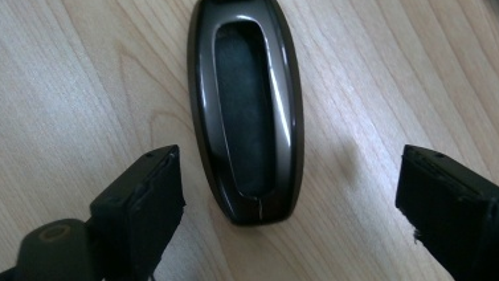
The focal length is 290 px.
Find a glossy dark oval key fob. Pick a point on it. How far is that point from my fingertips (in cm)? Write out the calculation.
Where the fingertips would meet: pixel (287, 161), depth ≈ 11.2 cm
Glossy dark oval key fob: pixel (244, 77), depth ≈ 10.7 cm
Ahead = object depth - fingertip depth = 10.7 - 11.2 = -0.5 cm
Right of the fingertips ≈ -1.6 cm
Down from the fingertips ≈ -3.1 cm
Straight-line distance = √(ahead² + right² + down²) = √((-0.5)² + (-1.6)² + (-3.1)²) = 3.5 cm
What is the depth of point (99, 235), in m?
0.063
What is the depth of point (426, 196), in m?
0.077
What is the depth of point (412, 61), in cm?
12.2
